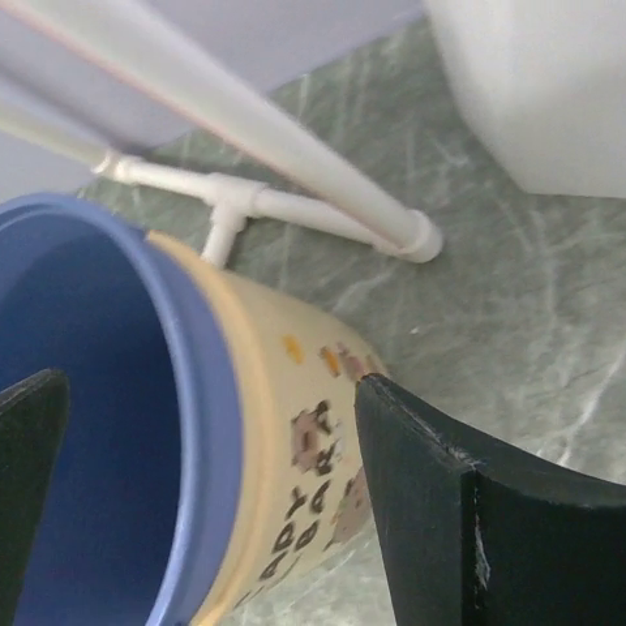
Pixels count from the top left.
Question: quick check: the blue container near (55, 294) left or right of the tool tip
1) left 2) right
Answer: 1)

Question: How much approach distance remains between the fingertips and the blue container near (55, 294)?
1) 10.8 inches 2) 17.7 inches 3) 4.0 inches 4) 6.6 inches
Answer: 4)

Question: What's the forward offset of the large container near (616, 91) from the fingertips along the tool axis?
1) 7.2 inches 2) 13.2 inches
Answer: 1)

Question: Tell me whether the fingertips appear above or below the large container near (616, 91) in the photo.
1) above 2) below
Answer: 2)

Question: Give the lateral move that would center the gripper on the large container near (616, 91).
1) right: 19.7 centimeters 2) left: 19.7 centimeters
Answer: 1)

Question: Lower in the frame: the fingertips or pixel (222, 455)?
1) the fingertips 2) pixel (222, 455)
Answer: 2)

